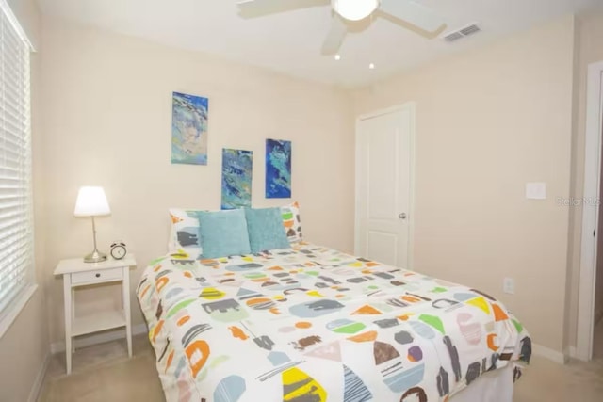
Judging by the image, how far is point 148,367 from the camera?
6.92ft

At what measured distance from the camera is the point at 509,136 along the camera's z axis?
246 centimetres

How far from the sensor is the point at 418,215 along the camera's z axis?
3117mm

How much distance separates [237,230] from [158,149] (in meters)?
0.96

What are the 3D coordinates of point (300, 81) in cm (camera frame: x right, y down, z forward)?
(-2, -129, 340)

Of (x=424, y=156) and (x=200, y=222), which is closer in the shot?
(x=200, y=222)

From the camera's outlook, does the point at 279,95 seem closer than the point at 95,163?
No

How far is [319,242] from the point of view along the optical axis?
11.8ft

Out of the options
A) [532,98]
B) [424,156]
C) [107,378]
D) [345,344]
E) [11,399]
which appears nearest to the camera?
[345,344]

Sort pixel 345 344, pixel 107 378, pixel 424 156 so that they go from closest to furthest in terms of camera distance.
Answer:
pixel 345 344
pixel 107 378
pixel 424 156

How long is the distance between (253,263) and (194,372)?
121cm

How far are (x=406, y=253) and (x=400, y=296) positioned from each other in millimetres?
1777

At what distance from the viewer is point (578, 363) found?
217cm

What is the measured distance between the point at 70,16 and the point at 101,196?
1294 mm

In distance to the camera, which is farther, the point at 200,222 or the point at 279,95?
the point at 279,95

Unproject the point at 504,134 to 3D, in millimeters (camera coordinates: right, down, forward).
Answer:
(1603, -528, 2490)

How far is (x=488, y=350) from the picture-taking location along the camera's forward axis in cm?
136

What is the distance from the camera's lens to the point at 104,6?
2.10 meters

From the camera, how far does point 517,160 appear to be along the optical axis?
95.2 inches

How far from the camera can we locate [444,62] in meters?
2.87

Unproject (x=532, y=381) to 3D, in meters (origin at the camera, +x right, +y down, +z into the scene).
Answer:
(1.45, 1.13, 1.97)

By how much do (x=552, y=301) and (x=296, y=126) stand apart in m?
2.65

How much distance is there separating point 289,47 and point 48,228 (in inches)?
91.0
